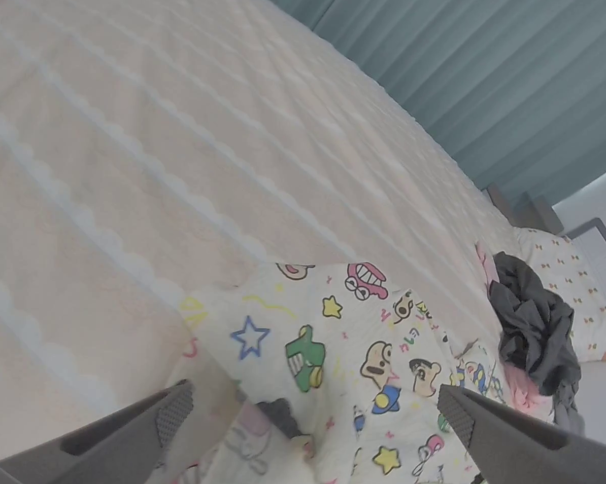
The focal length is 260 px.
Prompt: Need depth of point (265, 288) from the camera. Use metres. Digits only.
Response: 0.195

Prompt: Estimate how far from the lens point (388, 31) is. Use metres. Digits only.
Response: 0.989

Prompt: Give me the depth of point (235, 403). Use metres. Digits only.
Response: 0.141

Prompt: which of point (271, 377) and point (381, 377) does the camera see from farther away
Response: point (381, 377)

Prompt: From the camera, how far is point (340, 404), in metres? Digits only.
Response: 0.157

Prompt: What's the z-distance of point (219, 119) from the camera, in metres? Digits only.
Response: 0.283

